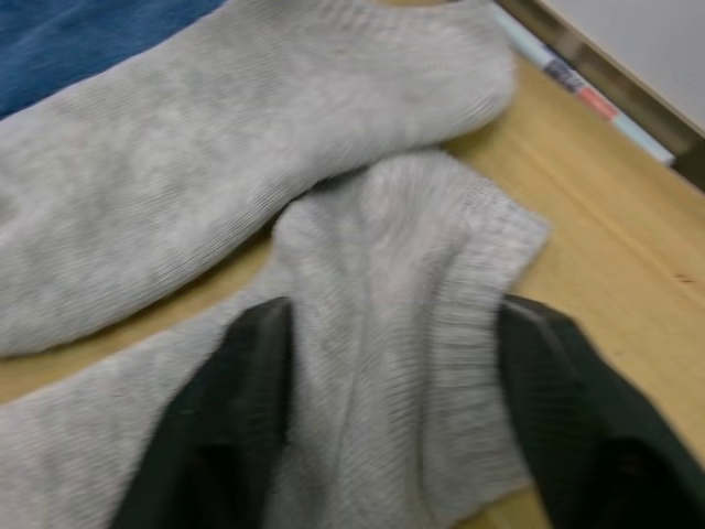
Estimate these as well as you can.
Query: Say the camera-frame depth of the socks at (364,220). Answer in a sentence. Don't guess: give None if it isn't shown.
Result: I'd say 113 mm.
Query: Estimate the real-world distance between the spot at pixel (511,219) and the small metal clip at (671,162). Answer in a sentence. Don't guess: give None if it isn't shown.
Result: None
